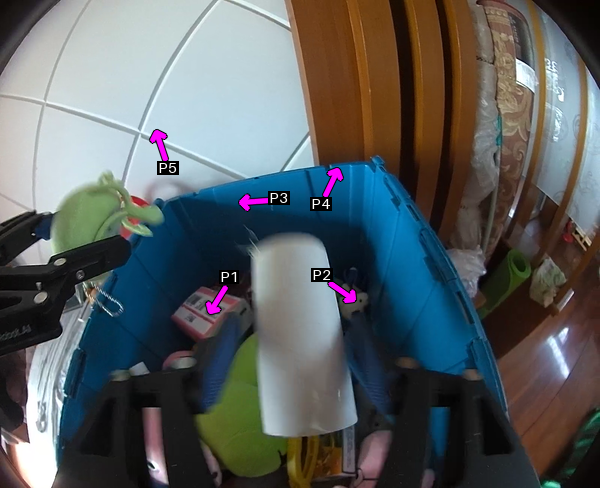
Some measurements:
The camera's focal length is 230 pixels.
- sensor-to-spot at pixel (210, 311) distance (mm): 304
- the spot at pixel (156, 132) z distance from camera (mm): 438
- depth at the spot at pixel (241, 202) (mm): 377
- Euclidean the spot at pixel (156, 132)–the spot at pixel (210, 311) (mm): 459
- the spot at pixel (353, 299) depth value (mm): 392
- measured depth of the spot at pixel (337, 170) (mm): 346
